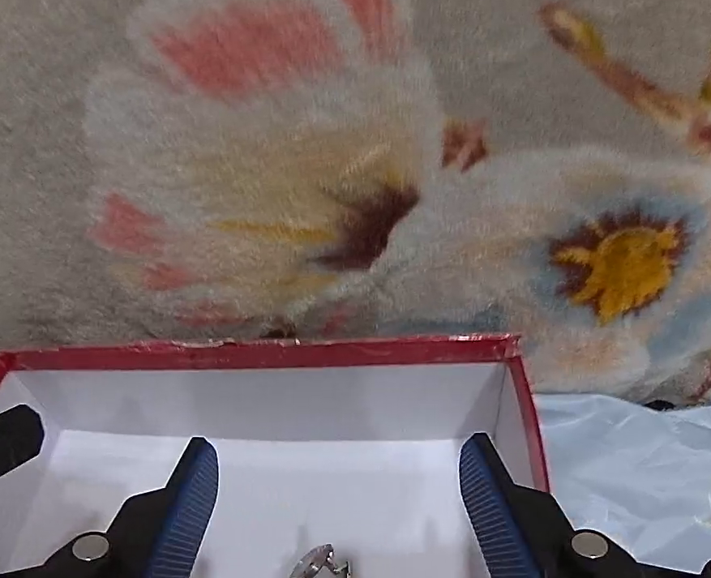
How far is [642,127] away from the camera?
6.56 inches

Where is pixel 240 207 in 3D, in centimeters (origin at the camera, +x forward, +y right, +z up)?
(21.4, -5.0, 3.6)

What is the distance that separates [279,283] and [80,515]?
21.2cm

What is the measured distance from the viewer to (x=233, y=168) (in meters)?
0.200

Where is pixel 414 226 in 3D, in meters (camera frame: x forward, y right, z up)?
(0.216, 0.026, 0.027)

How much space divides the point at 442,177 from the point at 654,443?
0.662 ft

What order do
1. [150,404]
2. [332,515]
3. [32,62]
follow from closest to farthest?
[32,62], [332,515], [150,404]

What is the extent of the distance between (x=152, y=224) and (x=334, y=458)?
0.170m

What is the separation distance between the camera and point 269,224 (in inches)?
8.62

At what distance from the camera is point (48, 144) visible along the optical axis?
0.639 ft

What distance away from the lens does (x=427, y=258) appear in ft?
0.746

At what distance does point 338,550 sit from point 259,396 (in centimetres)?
9.6

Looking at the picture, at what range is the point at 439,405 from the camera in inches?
10.49

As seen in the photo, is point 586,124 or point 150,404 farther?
point 150,404

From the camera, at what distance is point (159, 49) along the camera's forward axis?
0.539 ft

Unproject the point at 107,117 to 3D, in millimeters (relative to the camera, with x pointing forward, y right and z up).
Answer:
(185, -103, 74)

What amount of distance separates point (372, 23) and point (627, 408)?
252mm

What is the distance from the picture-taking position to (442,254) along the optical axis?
22.5 cm

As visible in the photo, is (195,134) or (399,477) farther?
(399,477)

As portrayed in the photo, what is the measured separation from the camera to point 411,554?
9.43 inches

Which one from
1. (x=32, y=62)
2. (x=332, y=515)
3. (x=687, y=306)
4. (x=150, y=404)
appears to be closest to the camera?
(x=32, y=62)

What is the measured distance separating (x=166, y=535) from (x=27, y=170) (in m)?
0.208

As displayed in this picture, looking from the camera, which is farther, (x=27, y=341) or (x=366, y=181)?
(x=27, y=341)
